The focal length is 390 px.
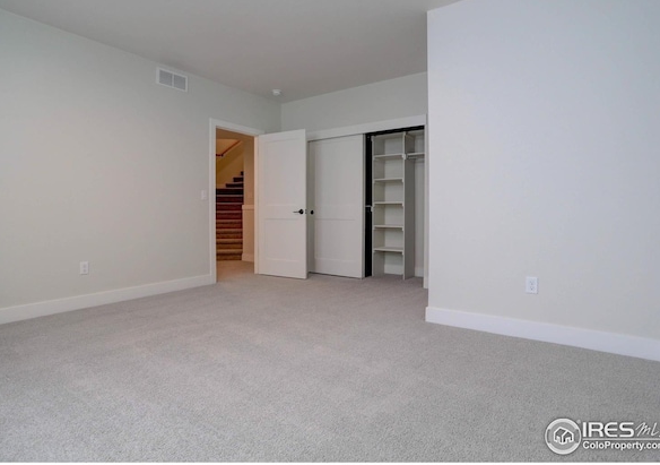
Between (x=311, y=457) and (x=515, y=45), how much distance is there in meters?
2.86

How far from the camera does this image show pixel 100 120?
3.70 meters

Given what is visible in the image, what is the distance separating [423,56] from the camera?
4123 millimetres

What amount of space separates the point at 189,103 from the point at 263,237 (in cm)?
201

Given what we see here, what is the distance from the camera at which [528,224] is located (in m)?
2.72

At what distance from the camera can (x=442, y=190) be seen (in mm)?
3065

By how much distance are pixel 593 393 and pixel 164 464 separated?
6.23 ft

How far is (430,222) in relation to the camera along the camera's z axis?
3147 millimetres

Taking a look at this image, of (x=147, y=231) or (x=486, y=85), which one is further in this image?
(x=147, y=231)

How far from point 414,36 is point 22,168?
3.61 metres

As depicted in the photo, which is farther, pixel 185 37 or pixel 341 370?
pixel 185 37

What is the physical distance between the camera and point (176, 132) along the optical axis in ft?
14.4

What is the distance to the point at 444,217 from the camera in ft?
10.0

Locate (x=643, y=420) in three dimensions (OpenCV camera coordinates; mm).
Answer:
(1275, 763, 1604)

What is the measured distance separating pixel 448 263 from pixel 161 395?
86.3 inches

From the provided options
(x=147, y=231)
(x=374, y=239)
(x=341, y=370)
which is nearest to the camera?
(x=341, y=370)

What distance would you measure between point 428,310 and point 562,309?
925 millimetres

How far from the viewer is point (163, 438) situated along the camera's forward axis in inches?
57.1

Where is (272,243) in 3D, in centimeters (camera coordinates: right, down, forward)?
(-81, 16, 546)

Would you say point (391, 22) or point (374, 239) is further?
point (374, 239)

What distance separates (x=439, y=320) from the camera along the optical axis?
10.1ft

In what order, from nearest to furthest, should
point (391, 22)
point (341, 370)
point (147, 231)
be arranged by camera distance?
point (341, 370) → point (391, 22) → point (147, 231)

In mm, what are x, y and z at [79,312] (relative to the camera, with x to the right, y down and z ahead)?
(-2216, 710, 3389)
